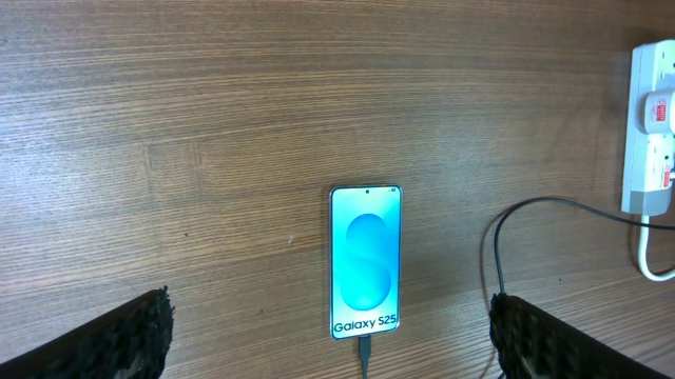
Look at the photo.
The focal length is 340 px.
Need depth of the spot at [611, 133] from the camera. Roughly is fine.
Close to 41 centimetres.
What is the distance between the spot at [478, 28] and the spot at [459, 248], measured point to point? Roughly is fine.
Around 22 centimetres.
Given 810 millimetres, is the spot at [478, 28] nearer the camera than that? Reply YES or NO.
YES
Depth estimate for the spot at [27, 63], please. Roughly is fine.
That's 23 centimetres.
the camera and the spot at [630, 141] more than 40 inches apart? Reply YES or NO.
NO
